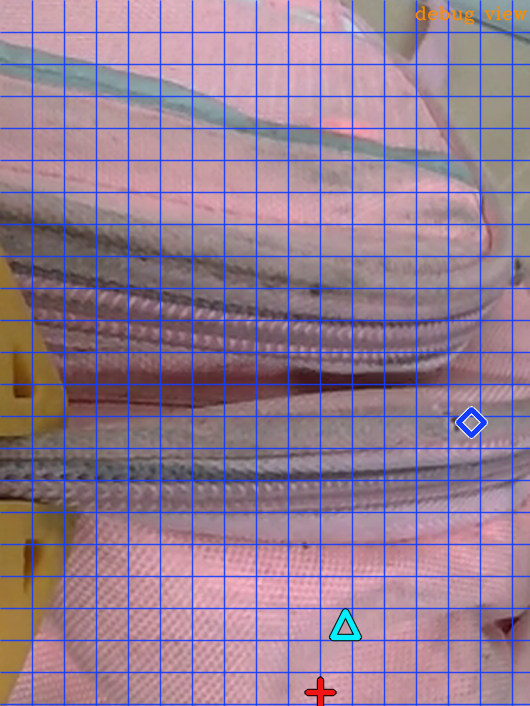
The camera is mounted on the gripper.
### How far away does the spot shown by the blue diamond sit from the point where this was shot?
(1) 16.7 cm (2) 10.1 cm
2

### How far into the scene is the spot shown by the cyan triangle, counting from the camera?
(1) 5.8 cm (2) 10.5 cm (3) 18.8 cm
2

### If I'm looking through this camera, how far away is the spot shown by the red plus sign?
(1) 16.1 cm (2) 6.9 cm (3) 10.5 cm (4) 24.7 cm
3

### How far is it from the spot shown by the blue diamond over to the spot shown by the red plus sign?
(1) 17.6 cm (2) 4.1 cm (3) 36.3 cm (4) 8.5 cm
2

